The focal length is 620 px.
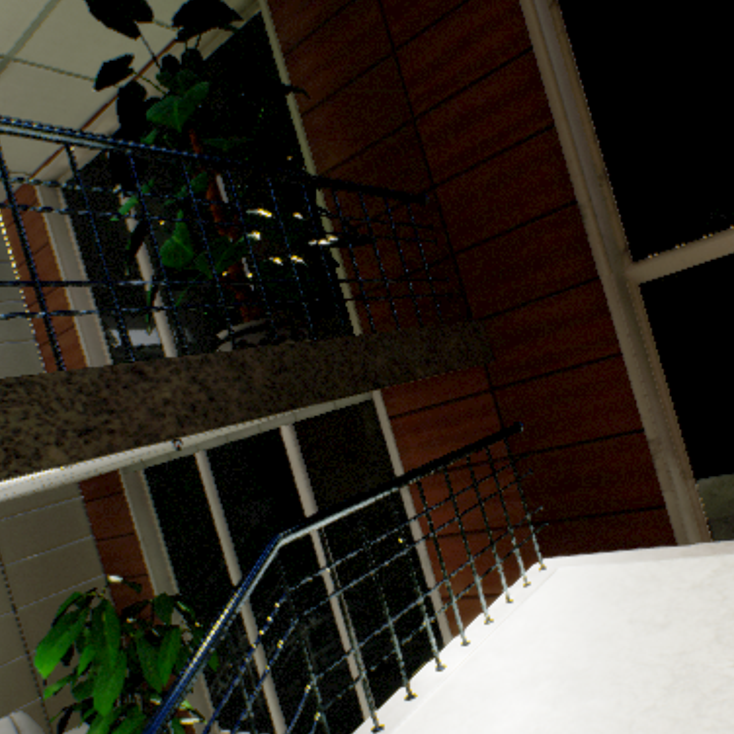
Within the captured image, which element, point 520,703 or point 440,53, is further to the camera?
point 440,53

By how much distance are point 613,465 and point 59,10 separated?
17.9 feet

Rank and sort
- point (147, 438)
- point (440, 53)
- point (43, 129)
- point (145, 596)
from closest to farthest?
1. point (147, 438)
2. point (43, 129)
3. point (440, 53)
4. point (145, 596)

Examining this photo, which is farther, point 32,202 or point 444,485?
point 32,202

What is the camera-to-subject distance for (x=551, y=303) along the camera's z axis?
158 inches

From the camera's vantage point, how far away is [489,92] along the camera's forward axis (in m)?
4.12

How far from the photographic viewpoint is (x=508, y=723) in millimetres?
2372

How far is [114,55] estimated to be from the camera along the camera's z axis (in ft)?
20.0

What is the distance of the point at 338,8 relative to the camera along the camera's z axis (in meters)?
4.83

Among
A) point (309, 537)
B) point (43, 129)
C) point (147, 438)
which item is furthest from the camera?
point (309, 537)

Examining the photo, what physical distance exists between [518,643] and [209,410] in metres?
1.91

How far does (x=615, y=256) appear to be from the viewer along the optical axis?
380cm

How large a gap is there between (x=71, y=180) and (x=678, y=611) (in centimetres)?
765

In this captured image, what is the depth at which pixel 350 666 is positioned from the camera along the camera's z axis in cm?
583

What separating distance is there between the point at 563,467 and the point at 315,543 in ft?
9.00

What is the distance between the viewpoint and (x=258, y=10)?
557 centimetres

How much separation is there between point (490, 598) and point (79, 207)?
6311 millimetres

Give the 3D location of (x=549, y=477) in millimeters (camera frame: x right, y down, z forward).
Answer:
(1281, 768, 4159)

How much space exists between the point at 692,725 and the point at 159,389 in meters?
2.23

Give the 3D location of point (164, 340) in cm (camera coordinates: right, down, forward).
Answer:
(-205, -26, 697)

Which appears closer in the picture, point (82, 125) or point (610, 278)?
point (610, 278)

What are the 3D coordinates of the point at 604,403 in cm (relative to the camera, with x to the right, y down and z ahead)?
(155, 24, 385)

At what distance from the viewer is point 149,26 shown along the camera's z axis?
579 centimetres
